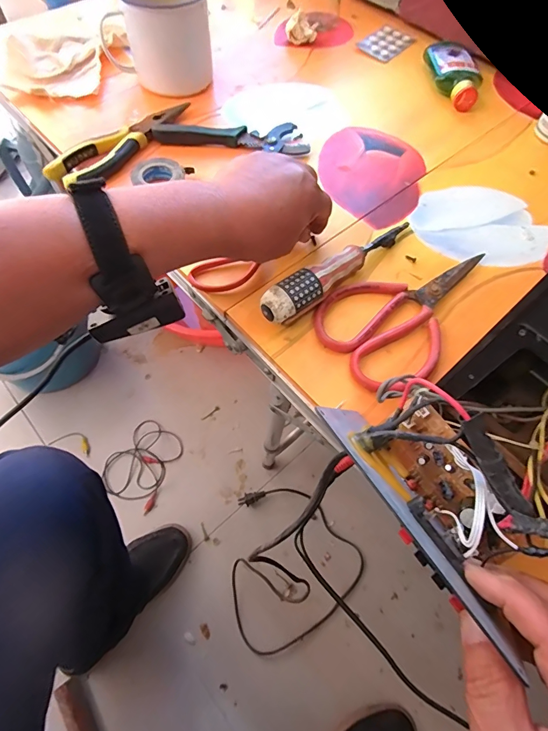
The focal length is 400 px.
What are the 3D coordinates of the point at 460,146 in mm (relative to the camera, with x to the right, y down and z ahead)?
(222, -261, 478)

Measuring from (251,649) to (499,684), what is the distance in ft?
2.108

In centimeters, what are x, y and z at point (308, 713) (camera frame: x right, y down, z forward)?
(5.6, 55.8, 64.3)

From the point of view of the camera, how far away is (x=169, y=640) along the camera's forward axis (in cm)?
69.0

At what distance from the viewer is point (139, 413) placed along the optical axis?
89.6 cm

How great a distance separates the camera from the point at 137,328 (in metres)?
0.313

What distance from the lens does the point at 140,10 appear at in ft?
1.450

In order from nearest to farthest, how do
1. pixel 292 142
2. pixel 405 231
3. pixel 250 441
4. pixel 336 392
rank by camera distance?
pixel 336 392 < pixel 405 231 < pixel 292 142 < pixel 250 441

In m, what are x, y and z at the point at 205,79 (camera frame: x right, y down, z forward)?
(-0.089, -0.371, 0.520)

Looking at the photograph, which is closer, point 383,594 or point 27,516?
point 27,516

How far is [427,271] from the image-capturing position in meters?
0.396

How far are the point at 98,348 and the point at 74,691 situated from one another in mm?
639

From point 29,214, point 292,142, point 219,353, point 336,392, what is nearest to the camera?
point 29,214

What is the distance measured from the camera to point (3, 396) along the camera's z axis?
85.7 cm

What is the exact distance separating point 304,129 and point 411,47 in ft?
0.840

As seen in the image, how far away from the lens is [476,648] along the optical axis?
18.8 cm

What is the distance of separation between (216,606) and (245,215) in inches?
27.66

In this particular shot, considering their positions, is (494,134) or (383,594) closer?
(494,134)

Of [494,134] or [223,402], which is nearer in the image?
[494,134]

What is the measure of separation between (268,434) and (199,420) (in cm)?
24.8

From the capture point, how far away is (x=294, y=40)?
568 millimetres

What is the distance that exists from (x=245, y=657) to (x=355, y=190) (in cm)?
74.8

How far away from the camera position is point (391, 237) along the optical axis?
393mm
